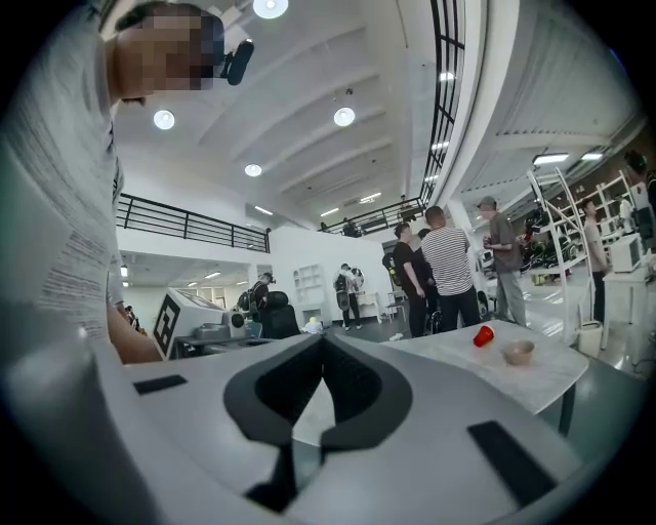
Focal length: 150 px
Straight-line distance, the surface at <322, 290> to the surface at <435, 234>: 3.801 meters.
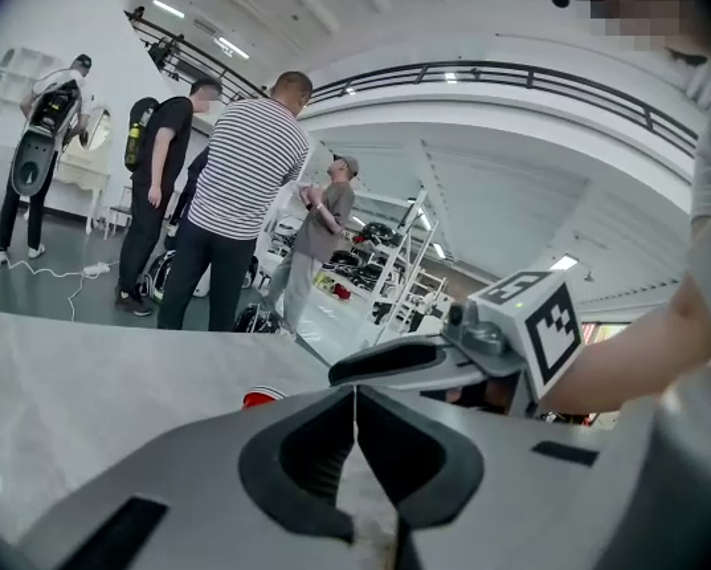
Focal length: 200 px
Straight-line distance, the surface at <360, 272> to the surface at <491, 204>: 2.350 meters.
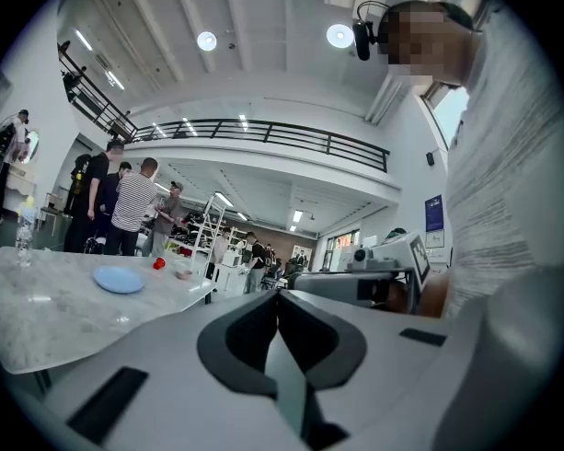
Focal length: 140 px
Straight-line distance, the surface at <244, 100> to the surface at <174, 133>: 2.963 meters.
